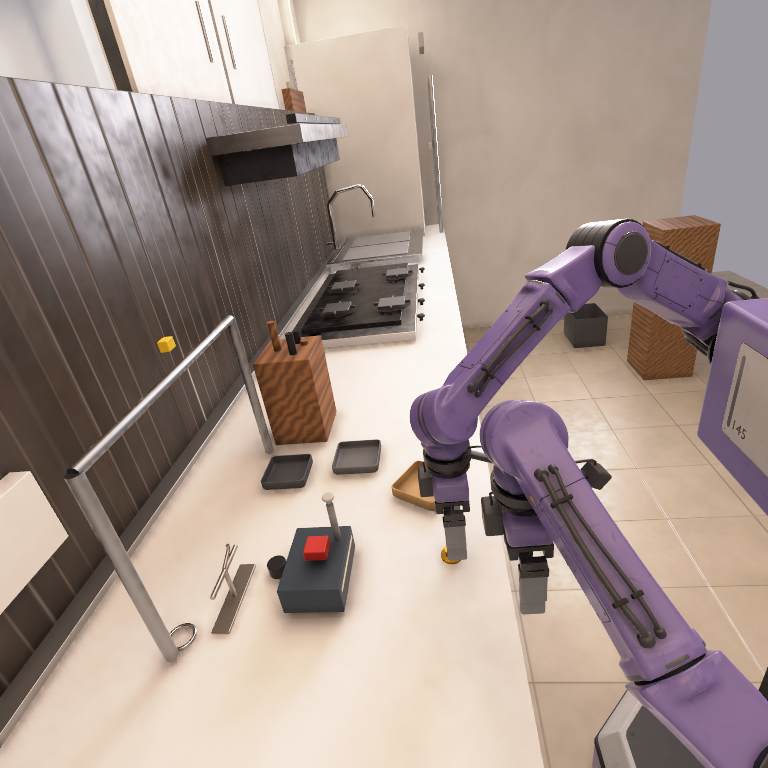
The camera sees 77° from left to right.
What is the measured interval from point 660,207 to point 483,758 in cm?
390.4

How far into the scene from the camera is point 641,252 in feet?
2.150

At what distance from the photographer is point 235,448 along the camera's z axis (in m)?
1.178

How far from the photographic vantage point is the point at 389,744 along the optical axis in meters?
0.565

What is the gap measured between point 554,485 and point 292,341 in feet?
2.435

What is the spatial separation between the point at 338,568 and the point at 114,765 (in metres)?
0.351

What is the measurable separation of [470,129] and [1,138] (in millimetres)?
3191

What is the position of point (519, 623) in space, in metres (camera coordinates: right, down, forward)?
(0.467, 0.825, 1.649)

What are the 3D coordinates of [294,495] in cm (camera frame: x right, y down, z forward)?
(-18.5, 23.1, 99.0)

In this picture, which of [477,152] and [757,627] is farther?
[477,152]

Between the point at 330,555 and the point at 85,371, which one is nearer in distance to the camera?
the point at 330,555

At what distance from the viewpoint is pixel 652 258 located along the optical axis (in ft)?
2.250

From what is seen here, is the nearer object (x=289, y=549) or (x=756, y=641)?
(x=289, y=549)

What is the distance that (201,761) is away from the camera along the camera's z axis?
0.575 metres

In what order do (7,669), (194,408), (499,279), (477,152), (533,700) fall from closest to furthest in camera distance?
(7,669), (194,408), (533,700), (477,152), (499,279)

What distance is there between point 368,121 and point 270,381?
2381 mm

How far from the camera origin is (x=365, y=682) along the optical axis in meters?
0.633

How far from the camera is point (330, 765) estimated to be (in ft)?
1.817

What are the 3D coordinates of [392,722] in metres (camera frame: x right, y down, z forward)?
(0.010, 0.414, 0.586)

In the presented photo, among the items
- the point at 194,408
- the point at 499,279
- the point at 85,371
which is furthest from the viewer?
the point at 499,279

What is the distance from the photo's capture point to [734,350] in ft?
2.259

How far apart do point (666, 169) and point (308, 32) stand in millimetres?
2622

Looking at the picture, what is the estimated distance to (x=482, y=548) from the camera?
80.4cm
